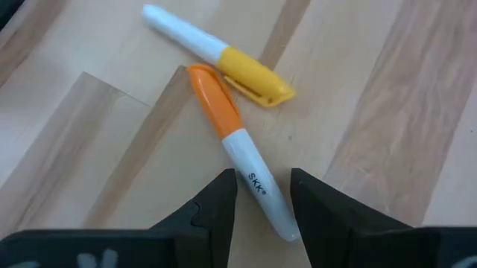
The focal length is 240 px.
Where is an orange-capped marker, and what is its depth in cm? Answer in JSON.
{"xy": [238, 152], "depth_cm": 9.3}
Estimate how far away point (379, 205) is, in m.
0.093
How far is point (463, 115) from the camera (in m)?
0.097
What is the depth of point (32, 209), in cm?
9.8
